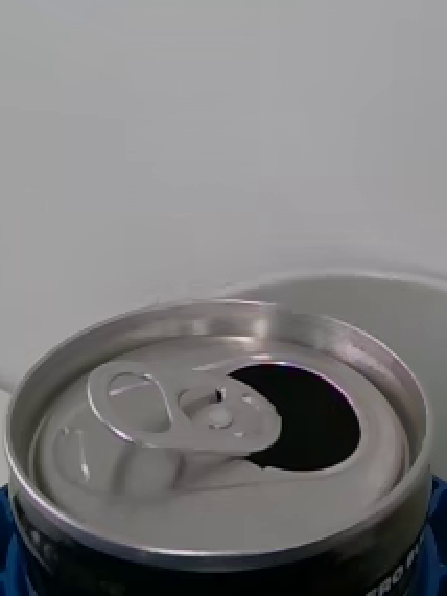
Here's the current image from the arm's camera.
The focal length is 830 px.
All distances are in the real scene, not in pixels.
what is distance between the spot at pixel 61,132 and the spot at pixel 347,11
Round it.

8in

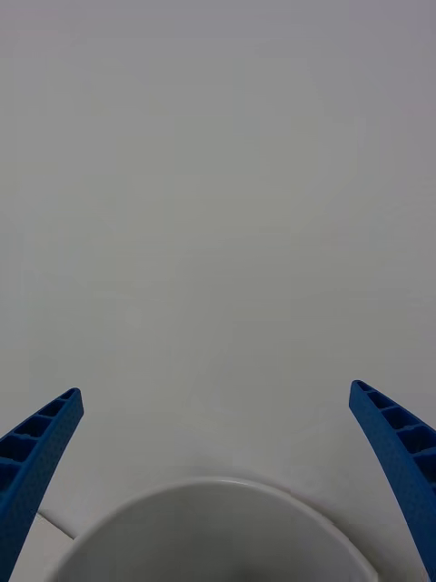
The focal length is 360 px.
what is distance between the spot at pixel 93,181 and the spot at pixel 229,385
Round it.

8in

